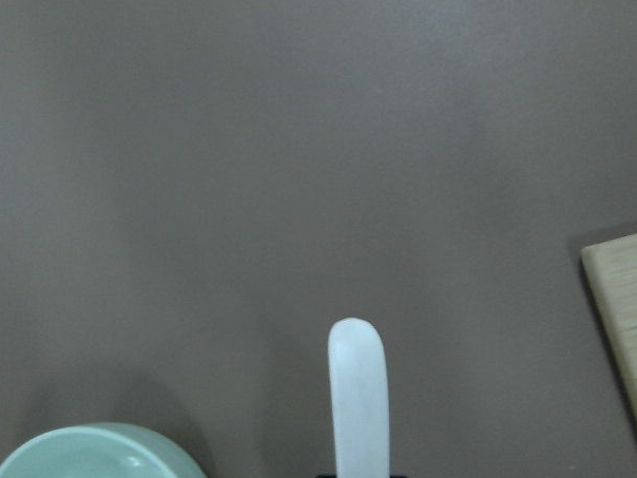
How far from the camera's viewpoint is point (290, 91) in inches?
11.17

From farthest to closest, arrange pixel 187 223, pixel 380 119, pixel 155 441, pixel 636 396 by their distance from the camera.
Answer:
1. pixel 187 223
2. pixel 380 119
3. pixel 155 441
4. pixel 636 396

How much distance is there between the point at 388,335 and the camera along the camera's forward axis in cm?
26.6

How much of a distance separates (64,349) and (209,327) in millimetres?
100

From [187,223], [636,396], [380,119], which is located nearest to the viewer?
[636,396]

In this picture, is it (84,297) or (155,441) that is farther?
(84,297)

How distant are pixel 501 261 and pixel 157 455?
0.197m

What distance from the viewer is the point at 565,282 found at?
24.7 centimetres

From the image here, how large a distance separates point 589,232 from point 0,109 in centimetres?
37.0

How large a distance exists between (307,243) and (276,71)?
0.337 ft

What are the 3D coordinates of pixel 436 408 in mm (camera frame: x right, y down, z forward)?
(62, 90, 258)

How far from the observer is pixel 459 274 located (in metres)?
0.259

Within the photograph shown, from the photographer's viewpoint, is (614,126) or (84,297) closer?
(614,126)

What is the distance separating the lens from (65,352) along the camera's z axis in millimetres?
308

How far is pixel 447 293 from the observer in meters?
0.260

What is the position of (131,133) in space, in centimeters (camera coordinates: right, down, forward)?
(-11.7, -6.6, 30.5)

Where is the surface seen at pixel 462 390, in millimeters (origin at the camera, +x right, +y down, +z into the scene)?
(76, 80, 256)

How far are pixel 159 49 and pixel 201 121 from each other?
56 mm

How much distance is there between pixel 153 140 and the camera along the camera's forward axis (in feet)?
0.990

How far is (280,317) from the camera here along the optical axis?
279mm

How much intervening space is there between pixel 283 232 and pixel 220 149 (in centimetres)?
6.4

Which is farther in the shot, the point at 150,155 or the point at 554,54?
the point at 150,155

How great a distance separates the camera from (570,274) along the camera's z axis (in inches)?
9.72
